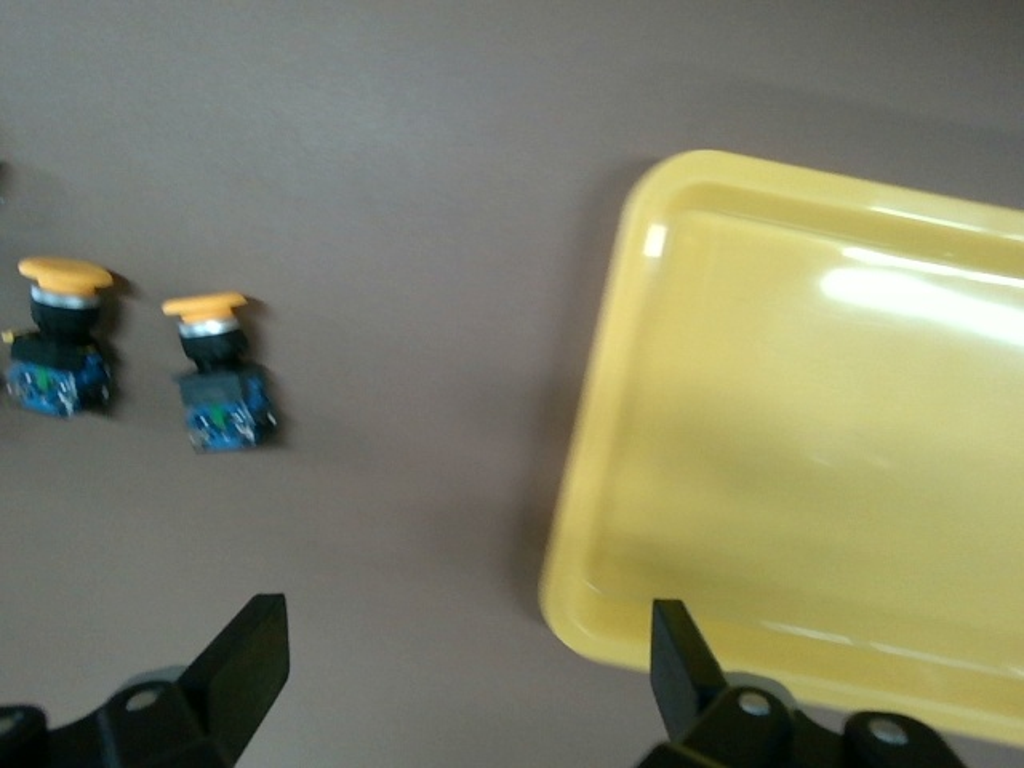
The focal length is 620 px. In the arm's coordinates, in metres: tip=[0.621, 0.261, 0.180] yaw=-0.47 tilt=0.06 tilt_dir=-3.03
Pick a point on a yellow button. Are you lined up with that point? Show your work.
Yellow button: at (58, 276)
Where the gripper would land: (510, 446)
Offset right in the picture ≈ -0.221 m
Offset up in the picture ≈ 0.094 m
Picture right, in the arm's axes = (cos(yaw), sin(yaw)) = (cos(-0.47), sin(-0.47)) = (0.892, -0.453)
Picture up, in the arm's axes = (-sin(yaw), cos(yaw)) = (0.453, 0.892)
Move = offset right × picture right + offset up × picture up = -0.221 × (0.892, -0.453) + 0.094 × (0.453, 0.892) = (-0.155, 0.184) m
New position = tip + move = (0.621, 0.261) + (-0.155, 0.184) = (0.466, 0.445) m
Distance to move = √((-0.155)² + 0.184²) = 0.241 m
Lined up (within 0.02 m)? 0.241 ≥ 0.02, so no
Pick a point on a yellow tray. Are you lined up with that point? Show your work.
Yellow tray: at (797, 452)
Where the gripper would land: (510, 446)
Offset right in the picture ≈ 0.155 m
Offset up in the picture ≈ -0.003 m
Picture right, in the arm's axes = (cos(yaw), sin(yaw)) = (cos(-0.47), sin(-0.47)) = (0.892, -0.453)
Picture up, in the arm's axes = (-sin(yaw), cos(yaw)) = (0.453, 0.892)
Move = offset right × picture right + offset up × picture up = 0.155 × (0.892, -0.453) + (-0.003) × (0.453, 0.892) = (0.137, -0.073) m
New position = tip + move = (0.621, 0.261) + (0.137, -0.073) = (0.758, 0.188) m
Distance to move = √(0.137² + (-0.073)²) = 0.155 m
Lined up (within 0.02 m)? 0.155 ≥ 0.02, so no
